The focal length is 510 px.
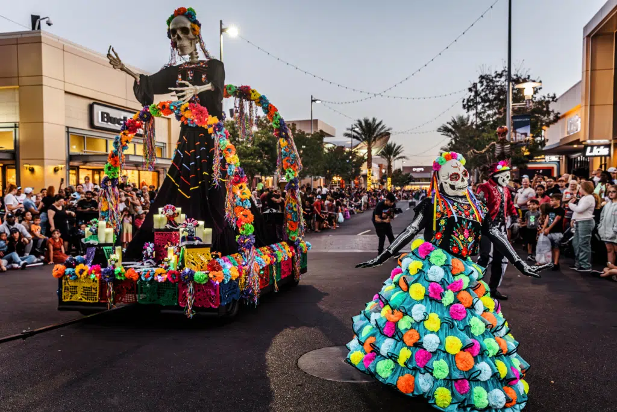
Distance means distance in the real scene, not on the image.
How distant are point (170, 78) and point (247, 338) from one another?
151 inches

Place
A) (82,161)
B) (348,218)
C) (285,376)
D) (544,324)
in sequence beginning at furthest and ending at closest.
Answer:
1. (348,218)
2. (82,161)
3. (544,324)
4. (285,376)

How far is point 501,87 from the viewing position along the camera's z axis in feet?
90.2

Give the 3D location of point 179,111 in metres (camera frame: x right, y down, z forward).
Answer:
(-1.63, -1.19, 6.48)

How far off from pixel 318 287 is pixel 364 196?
31.3m

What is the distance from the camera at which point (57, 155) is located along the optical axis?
70.3ft

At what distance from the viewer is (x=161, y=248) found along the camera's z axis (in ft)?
22.3

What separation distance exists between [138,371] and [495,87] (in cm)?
2695

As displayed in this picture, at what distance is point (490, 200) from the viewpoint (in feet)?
24.5

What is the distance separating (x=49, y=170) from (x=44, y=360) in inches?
719

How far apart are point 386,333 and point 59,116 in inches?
841

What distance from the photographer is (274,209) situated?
11664 mm

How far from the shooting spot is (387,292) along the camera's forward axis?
13.0ft

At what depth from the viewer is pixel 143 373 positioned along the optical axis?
14.9 ft

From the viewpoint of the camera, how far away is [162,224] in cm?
672

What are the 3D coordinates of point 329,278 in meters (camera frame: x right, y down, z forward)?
(0.38, 1.34, 9.35)

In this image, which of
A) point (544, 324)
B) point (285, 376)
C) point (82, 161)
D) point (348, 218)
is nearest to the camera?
point (285, 376)

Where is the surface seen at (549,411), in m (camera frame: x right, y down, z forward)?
(1.76, 1.50, 3.74)

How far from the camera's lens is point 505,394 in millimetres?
3508

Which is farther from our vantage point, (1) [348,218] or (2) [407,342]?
(1) [348,218]

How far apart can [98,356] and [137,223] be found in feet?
29.4

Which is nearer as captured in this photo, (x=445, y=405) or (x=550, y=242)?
(x=445, y=405)

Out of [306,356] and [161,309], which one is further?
[161,309]
